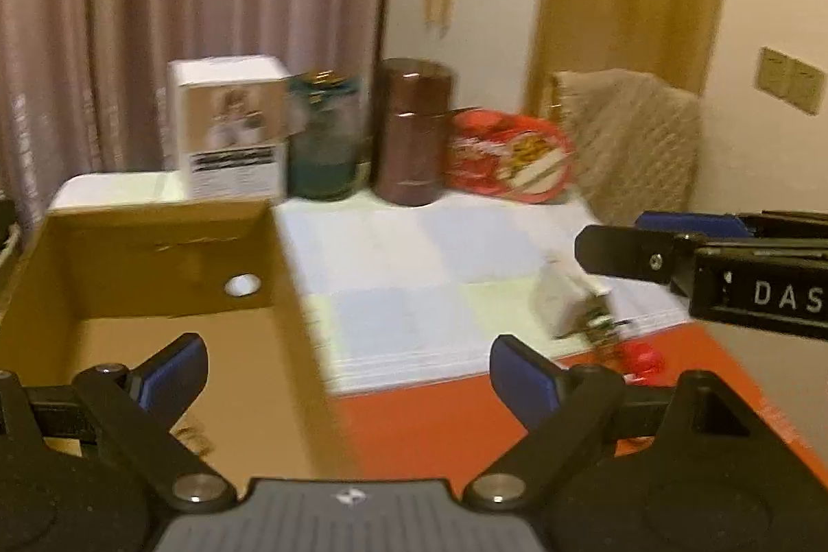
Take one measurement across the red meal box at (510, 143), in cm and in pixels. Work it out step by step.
Physical size ≈ 12.9 cm
Endpoints: (503, 198), (515, 114)
Size in the image = √((515 - 503)² + (198 - 114)²) = 85 px
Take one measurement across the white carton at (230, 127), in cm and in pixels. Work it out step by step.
Physical size ≈ 14.1 cm
Endpoints: (175, 127), (286, 127)
Size in the image = 286 - 175 = 111 px
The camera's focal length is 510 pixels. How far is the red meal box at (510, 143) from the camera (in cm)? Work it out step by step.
Depth = focal length · physical size / size in the image = 510 · 12.9 / 85 = 77.4 cm
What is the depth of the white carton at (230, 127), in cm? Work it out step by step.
Depth = focal length · physical size / size in the image = 510 · 14.1 / 111 = 64.8 cm
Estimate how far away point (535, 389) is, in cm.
10.7
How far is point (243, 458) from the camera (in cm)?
35.7
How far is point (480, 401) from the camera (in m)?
0.430
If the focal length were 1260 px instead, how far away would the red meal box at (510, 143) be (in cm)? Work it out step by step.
Depth = focal length · physical size / size in the image = 1260 · 12.9 / 85 = 191.2 cm
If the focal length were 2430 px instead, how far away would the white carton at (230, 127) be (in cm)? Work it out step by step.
Depth = focal length · physical size / size in the image = 2430 · 14.1 / 111 = 308.7 cm
